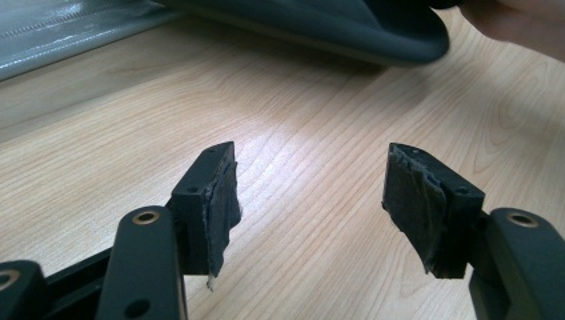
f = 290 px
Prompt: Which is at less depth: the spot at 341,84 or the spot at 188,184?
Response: The spot at 188,184

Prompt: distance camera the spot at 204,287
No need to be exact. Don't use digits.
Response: Fourteen centimetres

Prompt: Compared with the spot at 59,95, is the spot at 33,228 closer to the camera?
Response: Yes

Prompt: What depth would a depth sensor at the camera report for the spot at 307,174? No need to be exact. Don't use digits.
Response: Nineteen centimetres

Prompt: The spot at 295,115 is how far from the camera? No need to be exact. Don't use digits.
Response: Twenty-one centimetres

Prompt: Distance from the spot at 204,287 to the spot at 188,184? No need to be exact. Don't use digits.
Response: Nine centimetres

